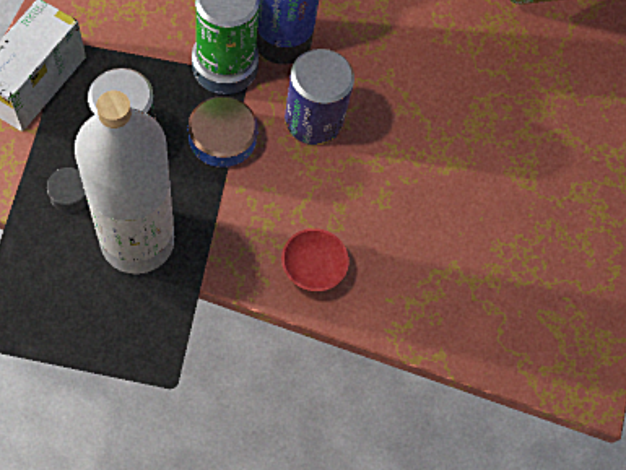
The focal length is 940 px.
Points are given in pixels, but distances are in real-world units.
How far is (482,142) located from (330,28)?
249 mm

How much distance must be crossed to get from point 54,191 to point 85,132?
243 mm

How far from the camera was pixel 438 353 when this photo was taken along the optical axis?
1.087 m

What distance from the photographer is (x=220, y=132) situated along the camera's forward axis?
1.129 m

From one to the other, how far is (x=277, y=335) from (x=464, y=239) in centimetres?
71.7

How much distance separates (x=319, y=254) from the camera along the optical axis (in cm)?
111.5

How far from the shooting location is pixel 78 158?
875 mm

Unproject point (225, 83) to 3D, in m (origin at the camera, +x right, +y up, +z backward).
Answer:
(-0.109, 0.189, -1.162)

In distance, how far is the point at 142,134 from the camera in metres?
0.855

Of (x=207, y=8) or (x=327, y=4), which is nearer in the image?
(x=207, y=8)

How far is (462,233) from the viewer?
114.9 cm

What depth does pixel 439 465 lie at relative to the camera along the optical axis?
1.731 metres

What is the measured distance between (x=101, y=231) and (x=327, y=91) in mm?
303

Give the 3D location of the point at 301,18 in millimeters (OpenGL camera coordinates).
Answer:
(-13, 262, -1131)

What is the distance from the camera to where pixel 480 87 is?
123.2 cm

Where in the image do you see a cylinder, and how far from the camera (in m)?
(67, 191), 1.087 m

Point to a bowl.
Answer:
(314,259)

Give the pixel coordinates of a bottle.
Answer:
(127, 184)
